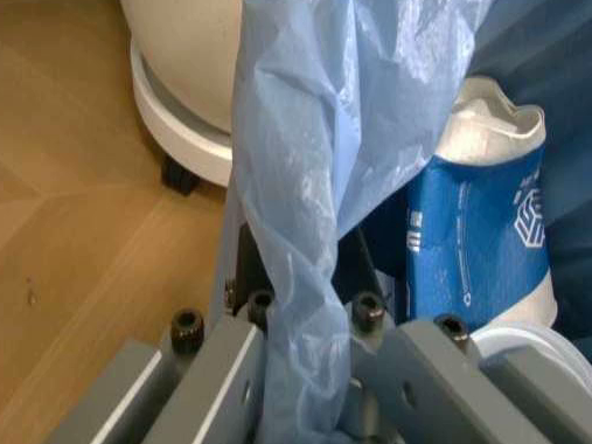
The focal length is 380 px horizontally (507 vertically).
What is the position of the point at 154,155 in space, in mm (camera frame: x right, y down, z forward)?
(-236, -82, 608)

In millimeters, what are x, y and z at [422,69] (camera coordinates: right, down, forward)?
(37, -34, 114)

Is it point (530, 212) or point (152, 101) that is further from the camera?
point (152, 101)

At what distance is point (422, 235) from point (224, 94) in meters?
0.311

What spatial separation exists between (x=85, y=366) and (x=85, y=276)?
3.81 inches

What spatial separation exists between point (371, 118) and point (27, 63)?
76.3cm

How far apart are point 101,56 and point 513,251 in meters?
0.726

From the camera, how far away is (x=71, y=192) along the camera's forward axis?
1.803 feet

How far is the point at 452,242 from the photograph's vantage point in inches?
7.57

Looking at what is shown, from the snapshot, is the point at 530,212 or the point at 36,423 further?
the point at 36,423

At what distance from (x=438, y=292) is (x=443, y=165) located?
0.150ft

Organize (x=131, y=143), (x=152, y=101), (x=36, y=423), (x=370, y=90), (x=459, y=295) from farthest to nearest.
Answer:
(x=131, y=143) → (x=152, y=101) → (x=36, y=423) → (x=459, y=295) → (x=370, y=90)

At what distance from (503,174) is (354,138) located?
0.392ft

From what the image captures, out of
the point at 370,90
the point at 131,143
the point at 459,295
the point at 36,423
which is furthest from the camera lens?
the point at 131,143

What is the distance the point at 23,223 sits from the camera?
513 millimetres

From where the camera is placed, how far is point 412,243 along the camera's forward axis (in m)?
0.181

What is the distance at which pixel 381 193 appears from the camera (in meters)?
0.124

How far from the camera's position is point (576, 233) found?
209 mm

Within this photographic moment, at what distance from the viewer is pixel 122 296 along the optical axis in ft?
1.634

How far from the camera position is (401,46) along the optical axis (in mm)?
109

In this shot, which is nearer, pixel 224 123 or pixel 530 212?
pixel 530 212

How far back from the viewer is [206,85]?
433mm

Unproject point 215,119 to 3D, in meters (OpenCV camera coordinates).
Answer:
(-0.105, -0.099, 0.479)
